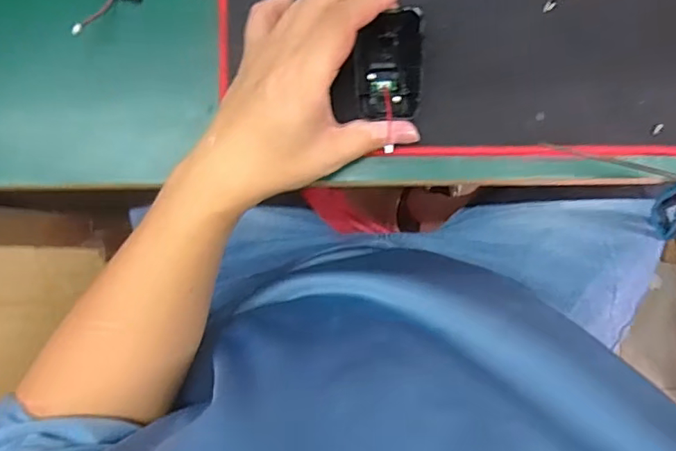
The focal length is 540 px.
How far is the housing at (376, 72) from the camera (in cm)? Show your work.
Endpoints: (382, 13), (381, 121)
Actual size ≈ 7.2 cm
Apparent size = √((382 − 381)² + (121 − 13)²) = 108 px
Distance from the camera = focal length × actual size / apparent size = 540 × 7.2 / 108 = 36.0 cm
